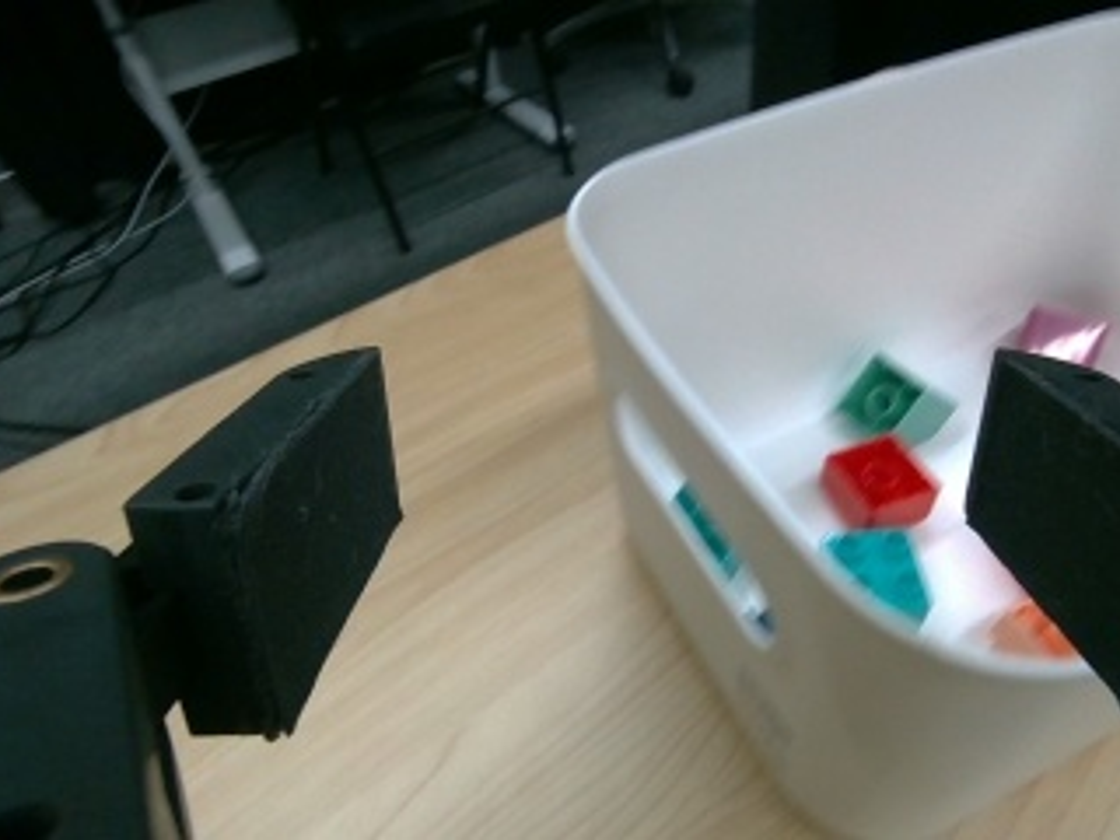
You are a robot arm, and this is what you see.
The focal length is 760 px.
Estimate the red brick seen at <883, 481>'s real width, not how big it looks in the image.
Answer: 43mm
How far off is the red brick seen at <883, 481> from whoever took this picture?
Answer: 290mm
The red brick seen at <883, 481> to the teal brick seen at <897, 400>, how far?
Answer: 43mm
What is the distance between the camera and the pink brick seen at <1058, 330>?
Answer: 330mm
